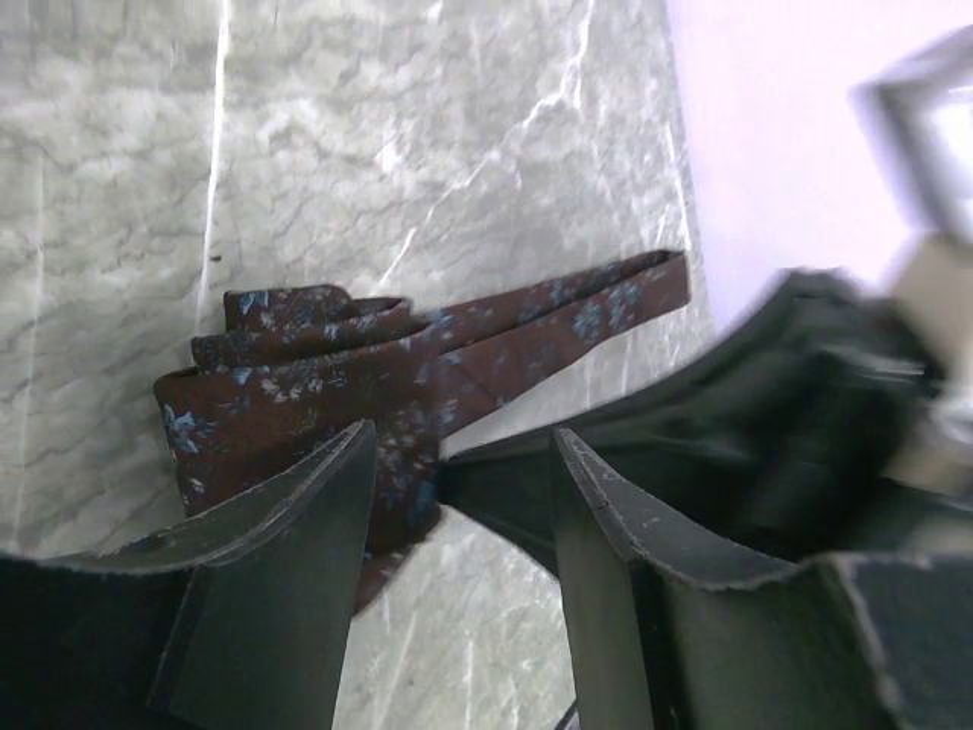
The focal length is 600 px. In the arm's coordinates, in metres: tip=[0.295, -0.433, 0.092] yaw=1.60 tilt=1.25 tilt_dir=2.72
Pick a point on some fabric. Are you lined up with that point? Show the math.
Fabric: pixel (278, 403)
Going straight down, the gripper lands at: (284, 440)
Gap right in the picture: about -0.031 m
Gap up in the picture: about 0.009 m
Picture right, in the arm's axes = (cos(yaw), sin(yaw)) = (cos(1.60), sin(1.60)) = (-0.029, 1.000)
Picture up, in the arm's axes = (-sin(yaw), cos(yaw)) = (-1.000, -0.029)
Move = gap right * picture right + gap up * picture up = -0.031 * (-0.029, 1.000) + 0.009 * (-1.000, -0.029) = (-0.008, -0.031) m
Target = tip + move = (0.295, -0.433) + (-0.008, -0.031) = (0.287, -0.464) m
Distance to move = sqrt((-0.008)^2 + (-0.031)^2) = 0.032 m
Lined up (within 0.02 m)? 0.032 >= 0.02, so no
